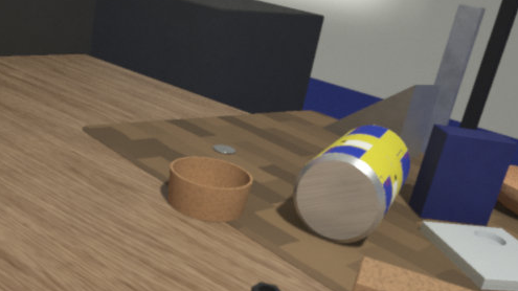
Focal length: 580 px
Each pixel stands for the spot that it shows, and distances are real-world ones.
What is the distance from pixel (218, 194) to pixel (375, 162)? approx. 11.3 cm
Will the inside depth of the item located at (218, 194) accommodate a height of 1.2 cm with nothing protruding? yes
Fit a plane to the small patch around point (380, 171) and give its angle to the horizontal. approx. 41 degrees
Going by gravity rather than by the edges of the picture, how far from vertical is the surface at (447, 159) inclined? approx. 0 degrees
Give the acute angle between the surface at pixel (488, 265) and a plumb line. approx. 90 degrees
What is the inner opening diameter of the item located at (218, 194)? approx. 5.9 cm
